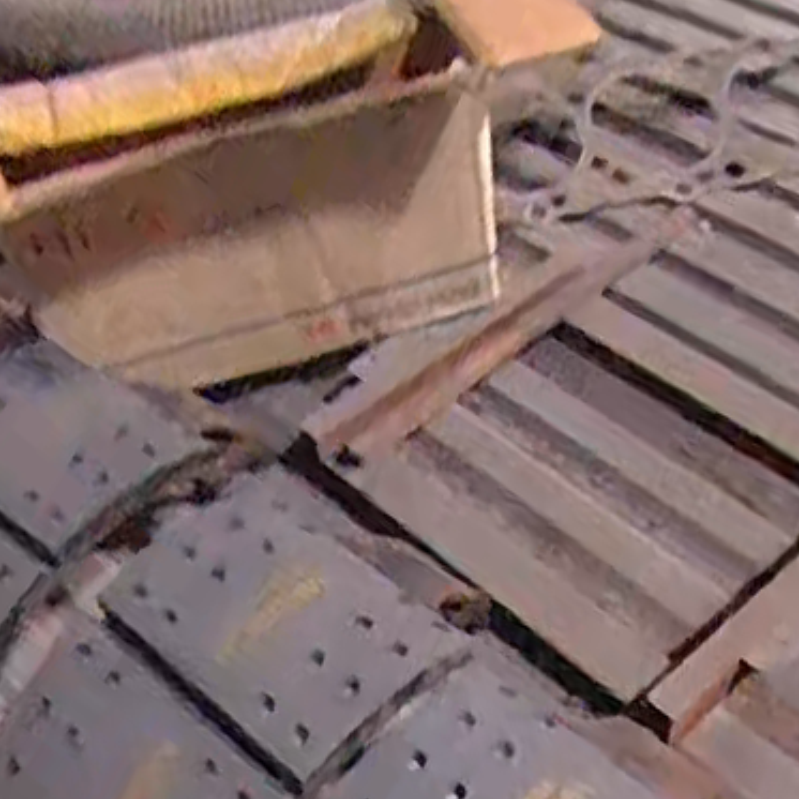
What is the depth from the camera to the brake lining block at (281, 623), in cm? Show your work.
Edge pixels: (168, 521), (378, 708)
True size parallel to the image plane ≈ 18.0 cm
Size in the image = √((378 − 168)² + (708 − 521)²) = 281 px
Focal length ≈ 1230 px
Depth = focal length × true size / size in the image = 1230 × 18.0 / 281 = 78.8 cm
